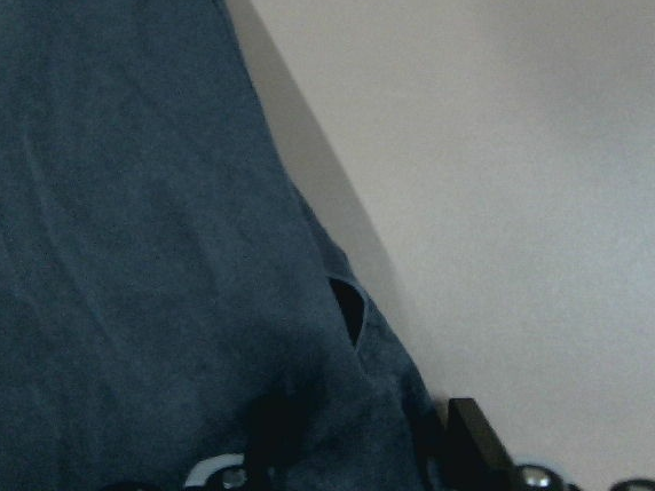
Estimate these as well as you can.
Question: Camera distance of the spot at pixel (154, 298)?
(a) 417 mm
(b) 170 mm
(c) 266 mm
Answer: b

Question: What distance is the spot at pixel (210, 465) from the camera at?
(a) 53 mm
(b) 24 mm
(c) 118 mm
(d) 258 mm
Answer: c

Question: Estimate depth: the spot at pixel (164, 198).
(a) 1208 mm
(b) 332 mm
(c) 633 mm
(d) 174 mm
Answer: d

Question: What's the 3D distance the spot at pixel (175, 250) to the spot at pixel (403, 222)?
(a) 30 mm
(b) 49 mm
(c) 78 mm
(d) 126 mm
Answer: c

